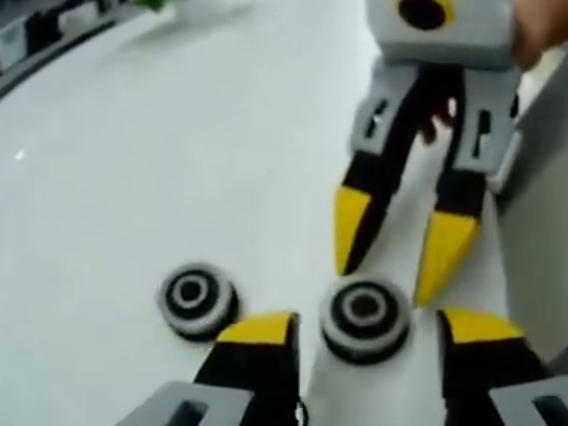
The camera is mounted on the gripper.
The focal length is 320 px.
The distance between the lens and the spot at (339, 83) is 34 cm.
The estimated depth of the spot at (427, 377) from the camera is 13 cm.
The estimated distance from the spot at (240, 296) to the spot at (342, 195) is 8 cm.
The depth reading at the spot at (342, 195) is 17 cm.
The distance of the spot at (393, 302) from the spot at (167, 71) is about 47 cm.
